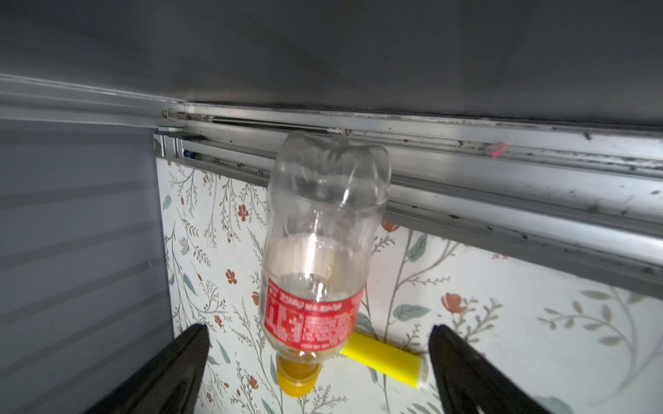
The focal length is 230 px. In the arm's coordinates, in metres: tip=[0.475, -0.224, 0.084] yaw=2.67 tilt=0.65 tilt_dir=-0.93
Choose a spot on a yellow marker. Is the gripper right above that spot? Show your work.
Yellow marker: pixel (385, 358)
Going straight down, the gripper lands at: (376, 266)
Offset right in the picture ≈ 0.012 m
Offset up in the picture ≈ -0.054 m
Picture right, in the arm's axes = (cos(yaw), sin(yaw)) = (cos(2.67), sin(2.67)) = (-0.891, 0.454)
Picture up, in the arm's axes = (-sin(yaw), cos(yaw)) = (-0.454, -0.891)
Move = offset right * picture right + offset up * picture up = 0.012 * (-0.891, 0.454) + (-0.054) * (-0.454, -0.891) = (0.014, 0.054) m
New position = tip + move = (0.475, -0.224) + (0.014, 0.054) = (0.489, -0.170) m
Length of the move = sqrt(0.014^2 + 0.054^2) = 0.056 m
Lined up (within 0.02 m)? 0.056 >= 0.02, so no
